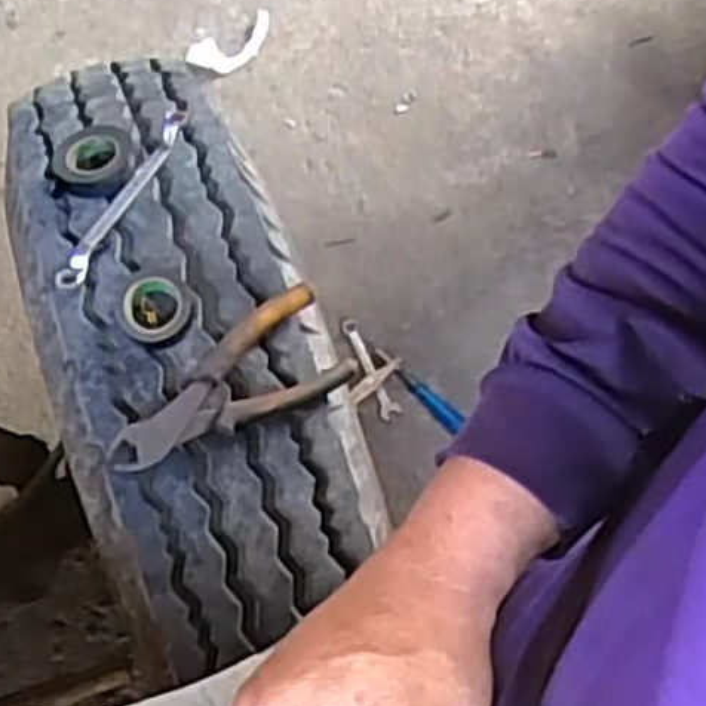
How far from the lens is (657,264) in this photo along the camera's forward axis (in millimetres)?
408

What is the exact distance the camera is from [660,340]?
0.393 meters

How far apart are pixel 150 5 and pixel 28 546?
979 mm

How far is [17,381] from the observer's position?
1.419 meters

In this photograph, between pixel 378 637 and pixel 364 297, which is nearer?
pixel 378 637

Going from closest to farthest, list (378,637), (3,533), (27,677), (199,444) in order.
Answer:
(378,637) < (199,444) < (3,533) < (27,677)

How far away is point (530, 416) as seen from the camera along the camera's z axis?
1.306 feet

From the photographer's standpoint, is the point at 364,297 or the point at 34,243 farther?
the point at 364,297

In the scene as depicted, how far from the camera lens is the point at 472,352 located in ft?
4.824

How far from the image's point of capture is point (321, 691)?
1.130ft

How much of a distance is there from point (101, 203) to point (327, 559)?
0.288 meters

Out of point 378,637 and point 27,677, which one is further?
point 27,677

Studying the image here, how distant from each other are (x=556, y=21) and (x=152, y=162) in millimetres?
1167

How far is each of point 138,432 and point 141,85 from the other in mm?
308

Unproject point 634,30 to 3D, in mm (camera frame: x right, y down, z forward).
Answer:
(443, -509, 1720)

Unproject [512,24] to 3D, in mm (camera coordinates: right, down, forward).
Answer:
(253, -524, 1730)

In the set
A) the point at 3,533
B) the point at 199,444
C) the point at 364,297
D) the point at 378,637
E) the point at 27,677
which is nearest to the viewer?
the point at 378,637

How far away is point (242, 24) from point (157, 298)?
110.2 cm

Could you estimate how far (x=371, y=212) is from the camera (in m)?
1.568

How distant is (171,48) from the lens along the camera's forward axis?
5.570ft

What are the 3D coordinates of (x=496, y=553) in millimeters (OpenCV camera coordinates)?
(51, 72, 377)

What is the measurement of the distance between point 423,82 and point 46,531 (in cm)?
93.8

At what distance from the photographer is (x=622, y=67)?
1682 mm
